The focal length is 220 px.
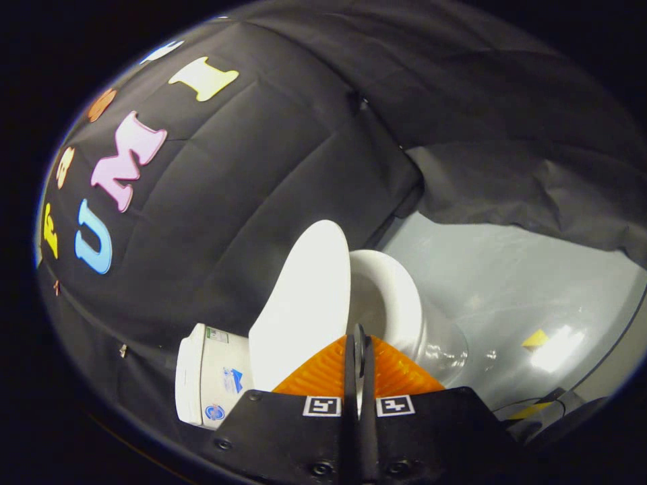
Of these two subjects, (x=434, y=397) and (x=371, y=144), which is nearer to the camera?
(x=434, y=397)

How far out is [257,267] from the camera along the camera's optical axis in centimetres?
79.3

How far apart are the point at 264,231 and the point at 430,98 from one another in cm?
70.6

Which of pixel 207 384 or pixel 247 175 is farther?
pixel 247 175

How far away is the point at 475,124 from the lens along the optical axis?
0.407 meters

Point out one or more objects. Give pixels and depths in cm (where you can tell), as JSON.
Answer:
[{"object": "grey floor", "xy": [530, 283], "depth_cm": 38.8}, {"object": "bowl", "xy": [388, 296]}, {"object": "raised toilet lid", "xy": [304, 303]}]

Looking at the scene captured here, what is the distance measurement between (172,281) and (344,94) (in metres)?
0.989

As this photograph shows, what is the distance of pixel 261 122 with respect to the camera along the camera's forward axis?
21.78 inches

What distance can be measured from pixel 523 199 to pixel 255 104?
86.8 centimetres

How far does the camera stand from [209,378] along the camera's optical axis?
35.4 centimetres

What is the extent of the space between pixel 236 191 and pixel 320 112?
0.381 metres

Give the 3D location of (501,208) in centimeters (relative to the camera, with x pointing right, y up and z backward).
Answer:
(57.0, 13.9, -54.0)

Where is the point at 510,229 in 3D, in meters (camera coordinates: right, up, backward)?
(0.594, 0.058, -0.523)

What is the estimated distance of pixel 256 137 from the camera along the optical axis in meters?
0.574

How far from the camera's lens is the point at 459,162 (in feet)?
1.884

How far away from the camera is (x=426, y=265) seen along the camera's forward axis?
71.1 centimetres

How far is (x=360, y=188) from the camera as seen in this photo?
0.745 meters
